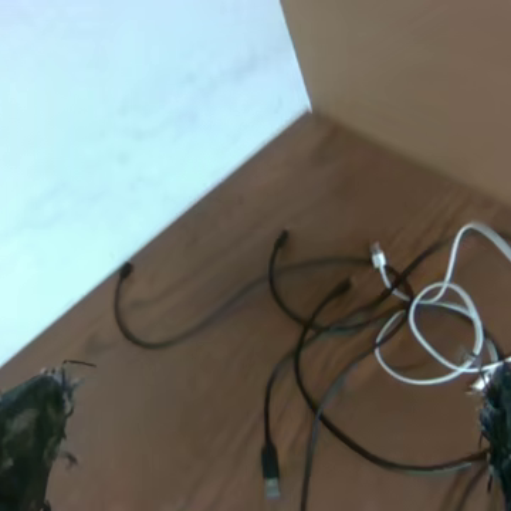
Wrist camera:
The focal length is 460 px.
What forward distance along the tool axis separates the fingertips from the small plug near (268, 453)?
0.250 meters
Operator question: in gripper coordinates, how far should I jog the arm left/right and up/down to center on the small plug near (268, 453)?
right by 0.004 meters, then down by 0.286 meters
